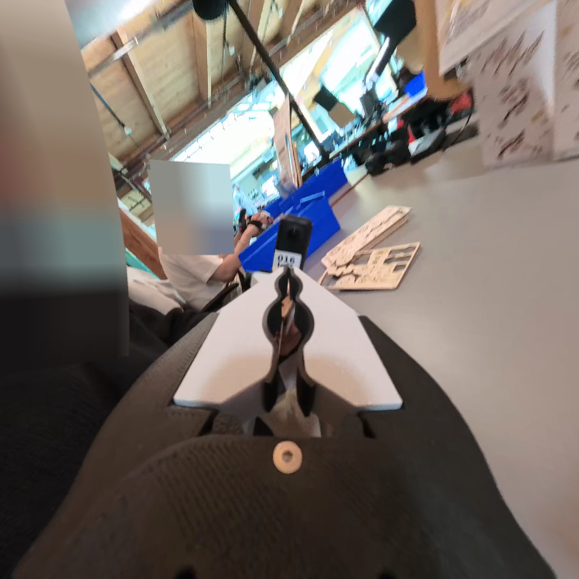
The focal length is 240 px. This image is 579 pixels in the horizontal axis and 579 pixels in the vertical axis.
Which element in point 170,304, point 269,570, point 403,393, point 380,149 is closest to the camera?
point 269,570

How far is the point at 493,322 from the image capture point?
0.20m

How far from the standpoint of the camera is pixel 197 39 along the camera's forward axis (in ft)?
12.66

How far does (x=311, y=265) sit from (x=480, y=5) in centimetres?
46.2

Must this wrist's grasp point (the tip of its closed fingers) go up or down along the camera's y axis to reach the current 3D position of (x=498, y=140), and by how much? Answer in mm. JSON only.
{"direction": "up", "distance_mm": 203}

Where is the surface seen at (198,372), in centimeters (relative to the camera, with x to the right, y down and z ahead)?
(-2.7, 2.4, 7.2)

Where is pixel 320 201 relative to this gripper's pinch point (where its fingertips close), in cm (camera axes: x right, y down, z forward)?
(7.7, -20.8, 46.1)

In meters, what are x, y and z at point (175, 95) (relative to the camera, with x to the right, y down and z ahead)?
(-2.203, -3.751, 4.688)

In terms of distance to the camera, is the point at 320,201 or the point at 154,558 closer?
the point at 154,558

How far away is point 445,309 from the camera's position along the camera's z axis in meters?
0.24

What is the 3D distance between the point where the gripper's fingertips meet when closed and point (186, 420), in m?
0.11

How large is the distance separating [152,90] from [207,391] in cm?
582.4

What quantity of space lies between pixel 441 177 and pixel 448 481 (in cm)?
58.7

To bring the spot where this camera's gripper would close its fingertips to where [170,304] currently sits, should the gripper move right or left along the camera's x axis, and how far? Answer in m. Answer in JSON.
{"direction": "left", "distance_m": 0.559}

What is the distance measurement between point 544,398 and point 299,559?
0.634 ft

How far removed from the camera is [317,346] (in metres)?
0.08

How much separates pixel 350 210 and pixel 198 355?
0.73 m

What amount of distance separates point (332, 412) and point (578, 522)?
0.14 metres

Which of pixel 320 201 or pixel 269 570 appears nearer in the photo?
pixel 269 570

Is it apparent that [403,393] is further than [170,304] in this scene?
No

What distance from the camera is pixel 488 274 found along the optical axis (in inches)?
9.62

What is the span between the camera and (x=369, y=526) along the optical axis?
41 mm

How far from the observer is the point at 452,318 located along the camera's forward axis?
0.23 metres

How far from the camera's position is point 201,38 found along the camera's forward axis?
375.2 cm

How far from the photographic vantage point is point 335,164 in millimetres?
1045

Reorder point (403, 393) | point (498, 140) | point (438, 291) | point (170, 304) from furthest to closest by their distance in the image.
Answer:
point (170, 304) > point (498, 140) > point (438, 291) > point (403, 393)

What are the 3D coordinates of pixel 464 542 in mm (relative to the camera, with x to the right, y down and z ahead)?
(29, 41, 40)
